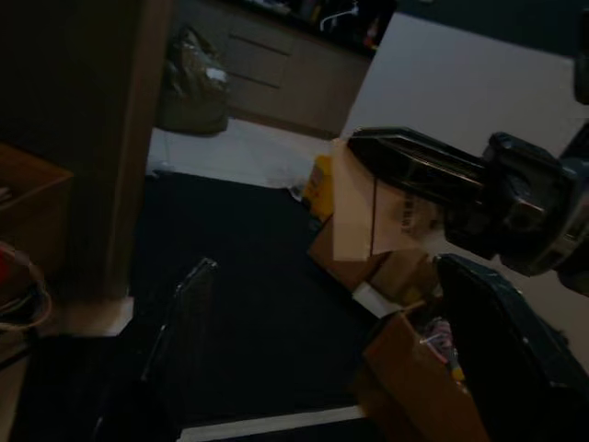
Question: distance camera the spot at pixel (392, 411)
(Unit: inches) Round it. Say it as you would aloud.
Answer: Thirty-seven inches.

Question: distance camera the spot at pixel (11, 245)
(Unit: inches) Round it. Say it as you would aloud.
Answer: Twenty inches.

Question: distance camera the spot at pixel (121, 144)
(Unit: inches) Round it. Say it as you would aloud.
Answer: Thirty-two inches.

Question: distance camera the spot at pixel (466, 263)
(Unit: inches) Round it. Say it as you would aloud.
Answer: Four inches.

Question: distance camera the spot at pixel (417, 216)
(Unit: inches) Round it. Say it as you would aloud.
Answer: Eight inches.

